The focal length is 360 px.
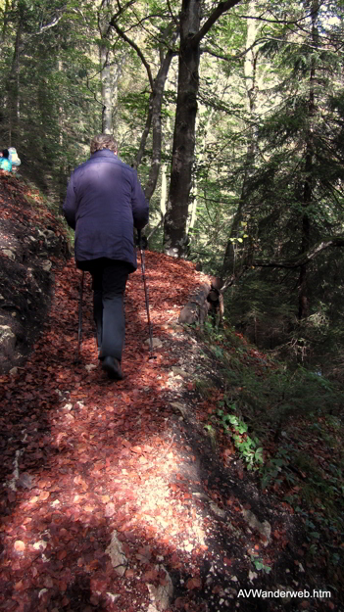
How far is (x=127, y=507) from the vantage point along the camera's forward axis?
2.33 metres

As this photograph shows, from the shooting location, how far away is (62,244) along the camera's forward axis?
6504 mm

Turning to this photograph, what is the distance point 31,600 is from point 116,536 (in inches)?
20.5

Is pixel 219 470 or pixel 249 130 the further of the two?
pixel 249 130

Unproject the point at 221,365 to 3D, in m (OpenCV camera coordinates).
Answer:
(0.63, 0.77, 4.68)

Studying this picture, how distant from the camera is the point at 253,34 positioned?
14.1 meters

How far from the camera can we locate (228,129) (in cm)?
1998

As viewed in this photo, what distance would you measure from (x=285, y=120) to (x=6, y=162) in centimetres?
677

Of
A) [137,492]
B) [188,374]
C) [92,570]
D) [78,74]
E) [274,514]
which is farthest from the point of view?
[78,74]

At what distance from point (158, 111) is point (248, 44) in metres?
6.55

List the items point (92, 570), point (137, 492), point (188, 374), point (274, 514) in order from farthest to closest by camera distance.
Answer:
1. point (188, 374)
2. point (274, 514)
3. point (137, 492)
4. point (92, 570)

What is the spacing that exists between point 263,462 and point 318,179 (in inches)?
320

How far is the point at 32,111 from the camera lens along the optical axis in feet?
42.3

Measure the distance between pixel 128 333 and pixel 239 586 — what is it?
312cm

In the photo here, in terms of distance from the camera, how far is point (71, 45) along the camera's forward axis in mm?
16625

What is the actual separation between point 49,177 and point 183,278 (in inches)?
323

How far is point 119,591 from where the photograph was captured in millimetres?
1871

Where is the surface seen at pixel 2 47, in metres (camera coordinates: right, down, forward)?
(-7.07, -10.78, 15.17)

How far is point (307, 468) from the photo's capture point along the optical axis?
3.88 meters

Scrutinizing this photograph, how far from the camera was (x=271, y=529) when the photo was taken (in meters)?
2.84

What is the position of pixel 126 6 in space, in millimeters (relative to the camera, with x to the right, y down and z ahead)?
(-1110, -7381, 8961)

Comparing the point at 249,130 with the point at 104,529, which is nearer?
the point at 104,529

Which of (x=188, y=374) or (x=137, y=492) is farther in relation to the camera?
(x=188, y=374)
